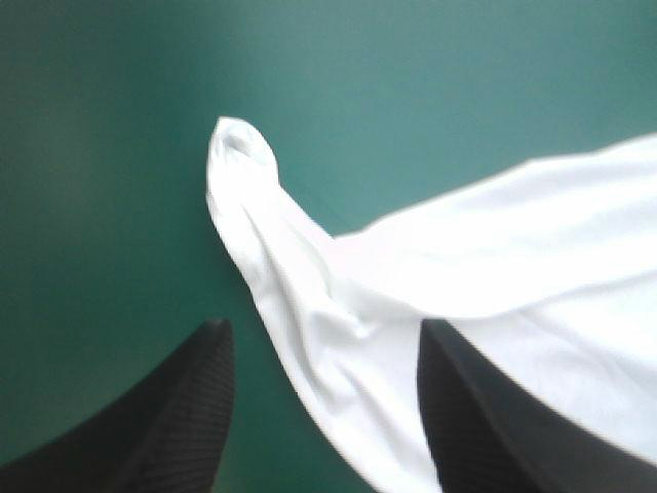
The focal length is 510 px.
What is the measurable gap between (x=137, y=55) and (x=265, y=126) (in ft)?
0.377

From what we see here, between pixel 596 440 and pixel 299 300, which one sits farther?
pixel 299 300

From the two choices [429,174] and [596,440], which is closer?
[596,440]

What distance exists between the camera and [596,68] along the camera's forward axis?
37.5 cm

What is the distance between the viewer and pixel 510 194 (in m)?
0.353

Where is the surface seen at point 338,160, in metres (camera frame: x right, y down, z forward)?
(0.010, -0.044, 0.368)

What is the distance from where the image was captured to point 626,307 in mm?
340

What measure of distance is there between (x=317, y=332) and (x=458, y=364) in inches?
10.15

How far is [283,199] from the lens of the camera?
0.357 m

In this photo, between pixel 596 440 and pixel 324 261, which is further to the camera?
pixel 324 261

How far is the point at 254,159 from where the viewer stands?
1.192 feet

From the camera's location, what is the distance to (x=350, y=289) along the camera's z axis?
0.349m

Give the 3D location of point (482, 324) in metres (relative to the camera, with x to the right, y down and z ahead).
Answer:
(0.106, 0.069, 0.340)

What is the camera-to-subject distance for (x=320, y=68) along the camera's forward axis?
0.382m

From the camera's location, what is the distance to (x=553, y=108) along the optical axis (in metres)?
0.369

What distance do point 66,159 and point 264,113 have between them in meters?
0.148

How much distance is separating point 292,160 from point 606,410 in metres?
0.264

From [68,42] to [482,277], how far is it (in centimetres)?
35.4

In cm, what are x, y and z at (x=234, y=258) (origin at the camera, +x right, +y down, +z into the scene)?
(-6.0, 2.5, 34.1)

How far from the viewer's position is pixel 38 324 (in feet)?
1.150

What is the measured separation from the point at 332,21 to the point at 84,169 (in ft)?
0.705
